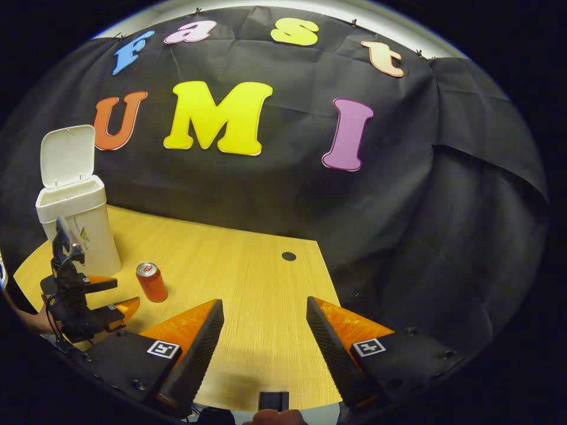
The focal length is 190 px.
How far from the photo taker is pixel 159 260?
1.588 feet

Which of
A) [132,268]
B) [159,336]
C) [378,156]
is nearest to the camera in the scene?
[159,336]

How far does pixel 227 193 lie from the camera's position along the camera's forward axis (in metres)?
0.663

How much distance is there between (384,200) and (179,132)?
0.832 m

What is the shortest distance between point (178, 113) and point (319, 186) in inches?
23.40

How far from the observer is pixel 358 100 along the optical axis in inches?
21.05

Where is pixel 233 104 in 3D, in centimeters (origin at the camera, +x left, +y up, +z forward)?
(15.4, 41.2, 51.6)

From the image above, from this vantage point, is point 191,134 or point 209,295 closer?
point 209,295

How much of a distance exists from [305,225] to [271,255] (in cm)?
19.7

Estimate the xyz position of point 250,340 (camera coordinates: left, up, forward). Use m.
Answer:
(0.064, -0.323, 0.323)

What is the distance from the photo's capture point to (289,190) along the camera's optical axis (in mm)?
673

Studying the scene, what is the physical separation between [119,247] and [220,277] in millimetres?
402

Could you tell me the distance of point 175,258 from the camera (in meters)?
0.518

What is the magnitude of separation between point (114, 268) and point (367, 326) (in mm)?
611

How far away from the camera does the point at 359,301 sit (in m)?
0.810

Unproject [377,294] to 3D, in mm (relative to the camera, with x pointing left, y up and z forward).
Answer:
(-445, -423, 722)

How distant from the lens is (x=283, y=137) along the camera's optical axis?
58.0 centimetres

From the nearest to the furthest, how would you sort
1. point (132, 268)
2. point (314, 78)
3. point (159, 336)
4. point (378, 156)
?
point (159, 336)
point (132, 268)
point (314, 78)
point (378, 156)

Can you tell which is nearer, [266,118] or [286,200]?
[266,118]

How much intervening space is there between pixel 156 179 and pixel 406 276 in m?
1.087

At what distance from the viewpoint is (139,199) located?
24.88 inches

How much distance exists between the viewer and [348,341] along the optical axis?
0.077 m
